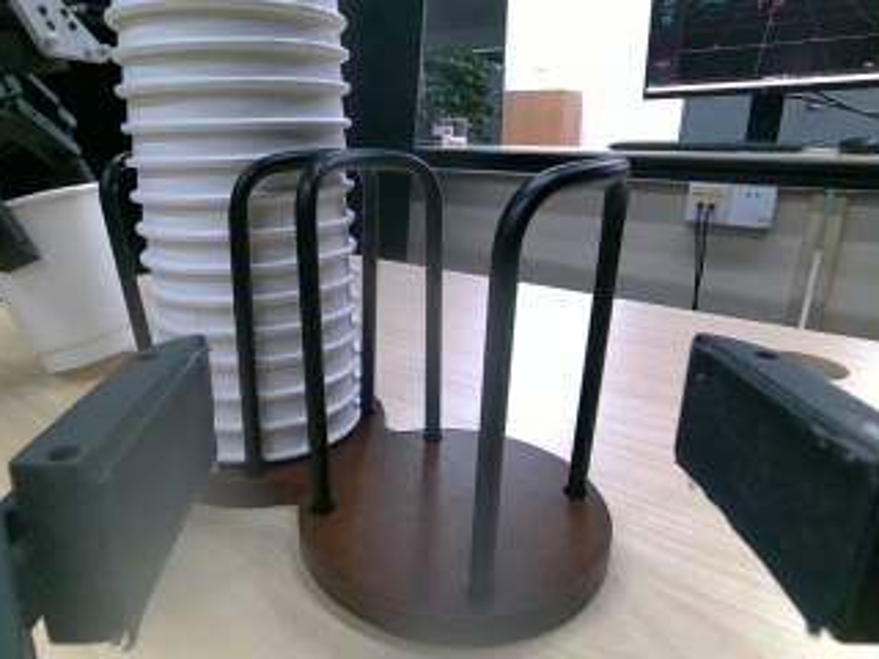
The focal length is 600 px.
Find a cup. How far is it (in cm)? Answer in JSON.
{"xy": [61, 295], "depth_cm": 32.3}
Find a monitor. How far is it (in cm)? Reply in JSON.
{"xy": [765, 48], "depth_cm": 150.2}
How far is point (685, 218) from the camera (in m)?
1.381
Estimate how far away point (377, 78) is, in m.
1.332
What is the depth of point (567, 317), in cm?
47.0
